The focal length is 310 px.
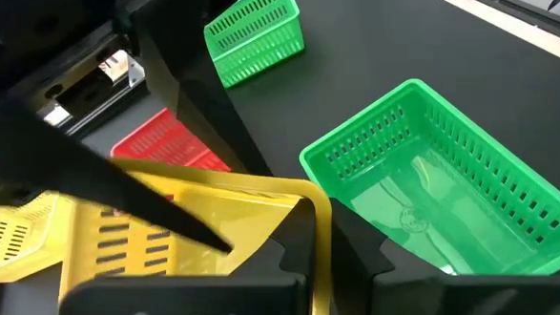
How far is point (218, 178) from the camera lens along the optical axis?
0.102 meters

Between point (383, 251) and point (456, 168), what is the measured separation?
227 mm

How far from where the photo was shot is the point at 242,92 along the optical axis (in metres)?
0.442

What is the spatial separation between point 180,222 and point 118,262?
57 millimetres

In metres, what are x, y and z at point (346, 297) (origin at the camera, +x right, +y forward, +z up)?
(0.016, 0.074, -0.034)

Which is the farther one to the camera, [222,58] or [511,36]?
[222,58]

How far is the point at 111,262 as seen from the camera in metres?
0.144

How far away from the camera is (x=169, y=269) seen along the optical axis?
160mm

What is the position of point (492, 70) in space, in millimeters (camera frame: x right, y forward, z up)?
(210, 295, 86)

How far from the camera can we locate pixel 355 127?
0.251 m

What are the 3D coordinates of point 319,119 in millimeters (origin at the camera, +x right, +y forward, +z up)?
(45, 356, 44)

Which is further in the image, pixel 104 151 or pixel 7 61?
pixel 104 151

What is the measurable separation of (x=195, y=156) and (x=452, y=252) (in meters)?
0.311

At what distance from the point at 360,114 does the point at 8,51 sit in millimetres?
213

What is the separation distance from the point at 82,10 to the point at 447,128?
0.761 feet

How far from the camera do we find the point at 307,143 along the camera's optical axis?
346 millimetres

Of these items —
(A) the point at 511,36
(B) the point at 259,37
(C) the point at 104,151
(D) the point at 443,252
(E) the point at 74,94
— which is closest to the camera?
(E) the point at 74,94

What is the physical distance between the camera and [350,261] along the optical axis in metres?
0.069

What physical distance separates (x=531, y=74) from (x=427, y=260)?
0.201m

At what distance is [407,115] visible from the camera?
0.257 metres

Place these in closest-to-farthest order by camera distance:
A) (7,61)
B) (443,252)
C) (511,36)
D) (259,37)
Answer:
(7,61) → (443,252) → (511,36) → (259,37)

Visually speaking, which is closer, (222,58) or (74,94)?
(74,94)

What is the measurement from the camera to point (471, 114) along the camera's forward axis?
28.6cm
